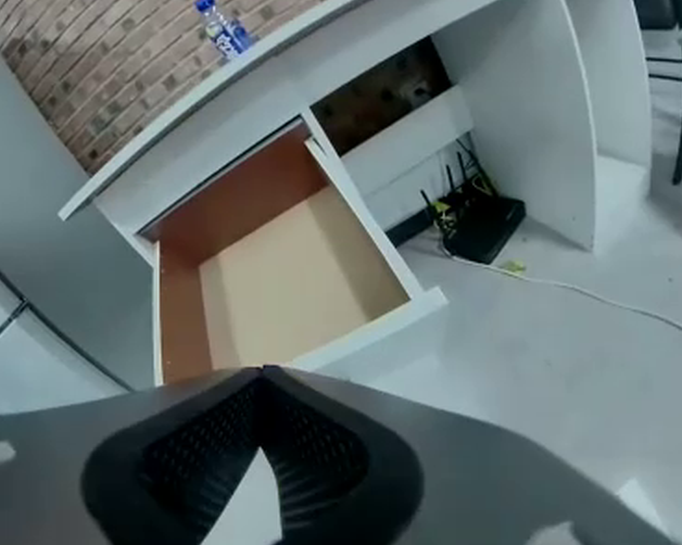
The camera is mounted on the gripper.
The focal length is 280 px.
Q1. Please determine whether point <480, 60> is closer to the camera than point <204, 204>.
A1. no

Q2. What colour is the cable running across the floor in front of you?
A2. The cable is white.

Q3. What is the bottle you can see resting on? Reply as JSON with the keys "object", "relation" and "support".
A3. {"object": "bottle", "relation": "on", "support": "desktop"}

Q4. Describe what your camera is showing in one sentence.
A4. An open, empty drawer in a white desk is seen from above the gripper, with a bottle on the desktop, a black device with antennas on the floor, and a brick-patterned wall behind.

Q5. If you measured from the camera, how much farther would point <519, 258> be than point <232, 139>?
A5. 461 mm

Q6. Compute the norm of the vector from the bottle located at <221, 26> to point <430, 60>.
A6. 674 mm

